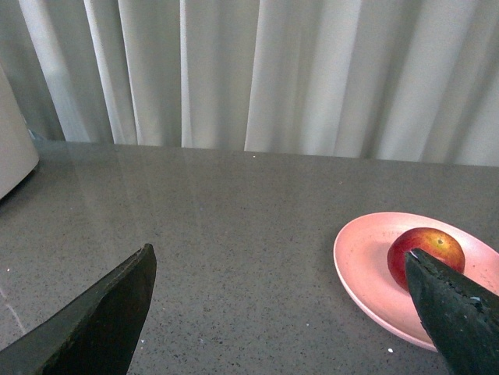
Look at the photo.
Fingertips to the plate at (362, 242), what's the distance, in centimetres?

39.1

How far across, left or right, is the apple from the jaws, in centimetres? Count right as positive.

+20.9

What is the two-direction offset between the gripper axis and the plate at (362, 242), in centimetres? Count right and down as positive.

(+15.9, +22.3)

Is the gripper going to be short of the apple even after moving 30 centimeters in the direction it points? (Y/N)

N.

